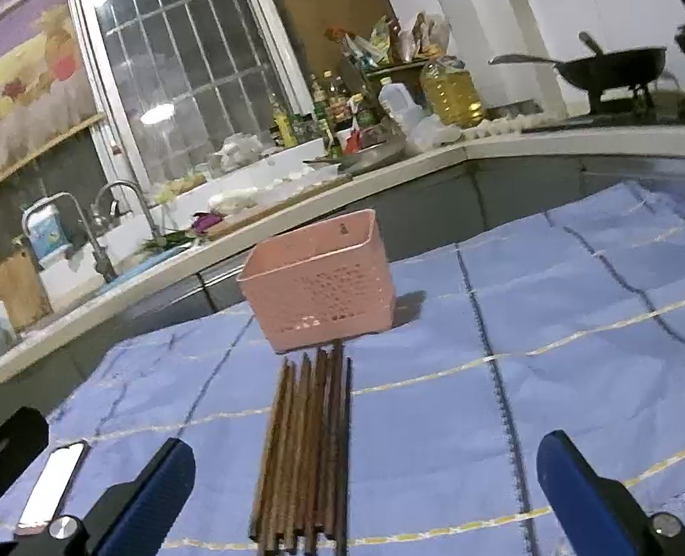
point (449, 276) or point (475, 311) in front: Point (475, 311)
point (389, 505) observed depth: 243 mm
farther target (point (525, 252), point (482, 142)): Point (482, 142)
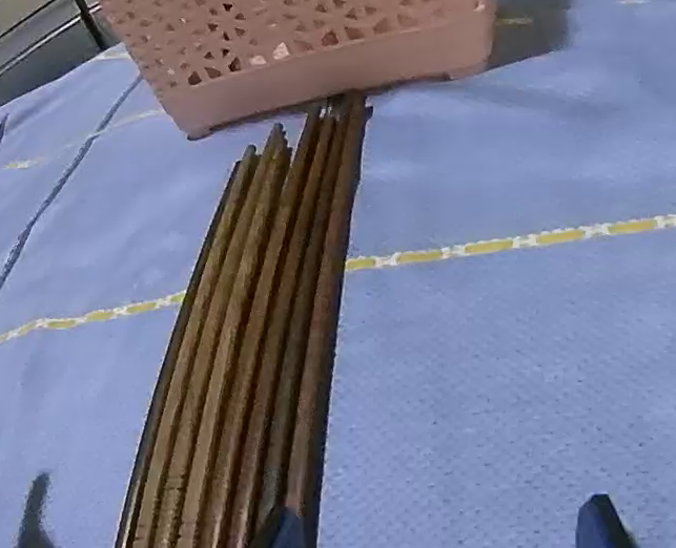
point (106, 55) or point (318, 544) in front: Point (318, 544)
point (634, 507) observed depth: 115 mm
farther target (point (207, 118), point (301, 39)): Point (207, 118)
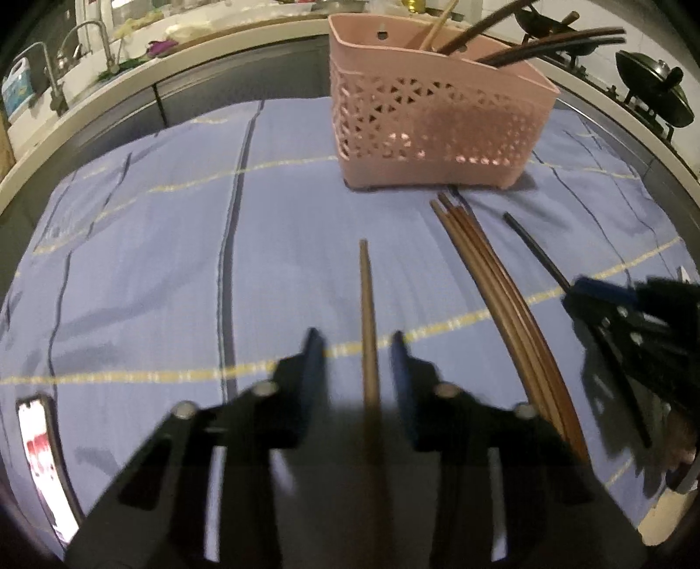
point (456, 285) or point (393, 460) in front: Point (393, 460)
point (526, 393) observed depth: 114 mm
farther target (point (356, 451), point (430, 192)): Point (430, 192)
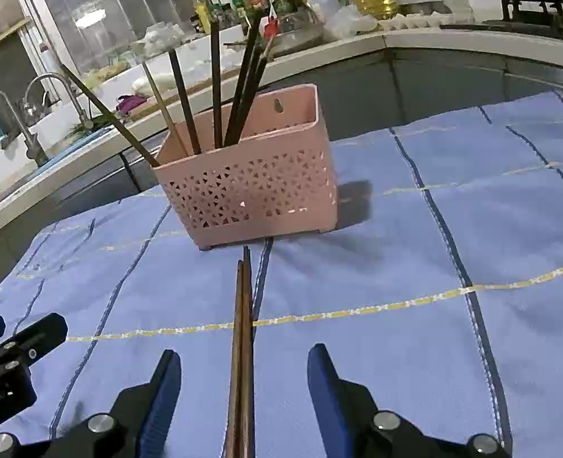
point (437, 184) or point (282, 70) in front: Point (437, 184)
point (15, 375) observed depth: 100 mm
farther target (point (33, 204), point (297, 393)): Point (33, 204)
